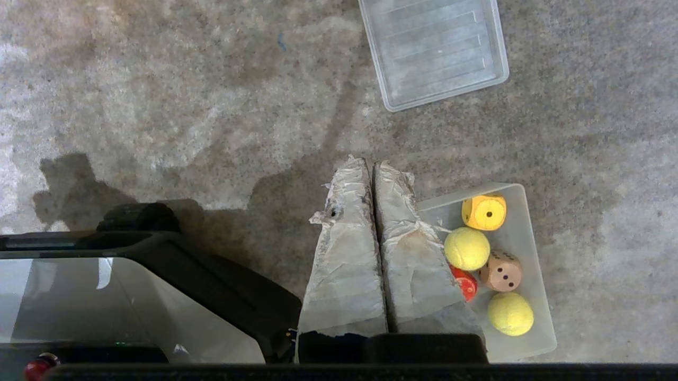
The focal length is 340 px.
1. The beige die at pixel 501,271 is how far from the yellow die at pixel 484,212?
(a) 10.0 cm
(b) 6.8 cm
a
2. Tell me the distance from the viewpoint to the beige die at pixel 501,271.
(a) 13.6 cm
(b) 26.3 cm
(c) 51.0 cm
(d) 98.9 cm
c
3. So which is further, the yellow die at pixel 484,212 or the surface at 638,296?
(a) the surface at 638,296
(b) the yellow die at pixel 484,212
a
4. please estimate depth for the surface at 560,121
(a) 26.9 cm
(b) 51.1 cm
b
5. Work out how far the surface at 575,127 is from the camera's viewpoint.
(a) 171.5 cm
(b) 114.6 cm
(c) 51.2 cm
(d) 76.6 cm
c
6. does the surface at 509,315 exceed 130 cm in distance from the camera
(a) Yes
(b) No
b
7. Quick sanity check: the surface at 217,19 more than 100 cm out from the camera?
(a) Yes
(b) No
b
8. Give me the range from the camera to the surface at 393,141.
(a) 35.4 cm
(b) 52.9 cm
b
